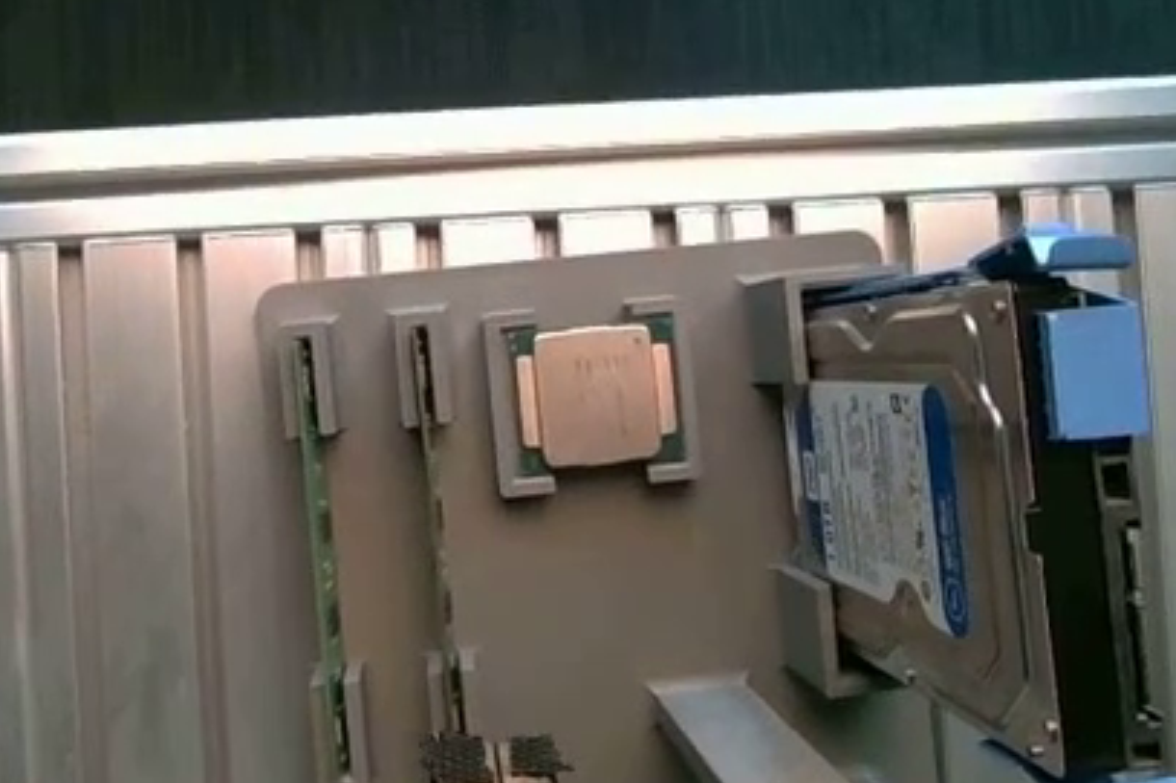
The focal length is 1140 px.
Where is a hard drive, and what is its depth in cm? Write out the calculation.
Position in the image: (966, 489)
Edges: (963, 282), (986, 732)
Size in the image = √((986 − 963)² + (732 − 282)²) = 451 px
Real size ≈ 10.1 cm
Distance from the camera = focal length × real size / size in the image = 1140 × 10.1 / 451 = 25.5 cm
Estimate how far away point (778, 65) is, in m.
1.27
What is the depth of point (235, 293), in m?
0.38
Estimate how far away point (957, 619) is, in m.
0.26
